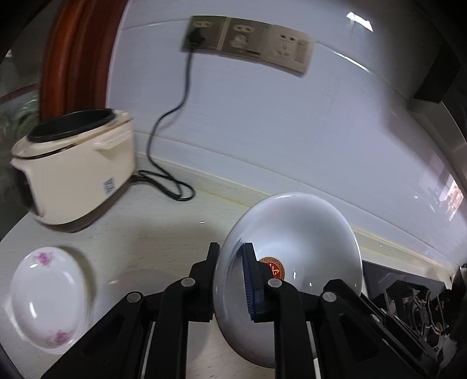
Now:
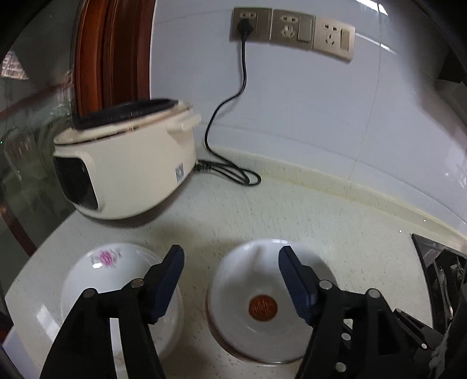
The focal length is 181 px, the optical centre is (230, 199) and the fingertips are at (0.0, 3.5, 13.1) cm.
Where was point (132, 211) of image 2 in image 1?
[66, 219]
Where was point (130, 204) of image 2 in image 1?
[64, 213]
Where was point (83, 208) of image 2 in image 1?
[31, 212]
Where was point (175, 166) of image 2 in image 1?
[103, 180]
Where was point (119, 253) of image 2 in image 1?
[51, 256]
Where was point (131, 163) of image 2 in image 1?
[62, 179]
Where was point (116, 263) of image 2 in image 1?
[48, 264]
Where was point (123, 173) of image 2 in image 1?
[56, 187]
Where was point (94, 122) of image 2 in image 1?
[42, 137]
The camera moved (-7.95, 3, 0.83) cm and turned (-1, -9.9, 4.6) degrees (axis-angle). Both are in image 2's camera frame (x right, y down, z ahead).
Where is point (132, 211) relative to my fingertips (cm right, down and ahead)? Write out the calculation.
Match in image 1: (66, 219)
Lens distortion: too large to triangulate
Estimated depth ≈ 22.4 cm
Right of the camera ≈ -13.6 cm
Down from the camera ≈ 1.6 cm
Offset = (right, down, depth) - fingertips = (-13.6, 1.6, 22.4) - (0.0, 3.5, 13.1) = (-13.6, -1.9, 9.3) cm
Between the fingers? no
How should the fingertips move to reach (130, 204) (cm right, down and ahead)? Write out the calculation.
Match in image 1: (64, 213)
Lens distortion: too large to triangulate
Estimated depth ≈ 21.8 cm
Right of the camera ≈ -13.5 cm
Down from the camera ≈ 0.6 cm
Offset = (right, down, depth) - fingertips = (-13.5, 0.6, 21.8) - (0.0, 3.5, 13.1) = (-13.5, -2.9, 8.7) cm
Between the fingers? no
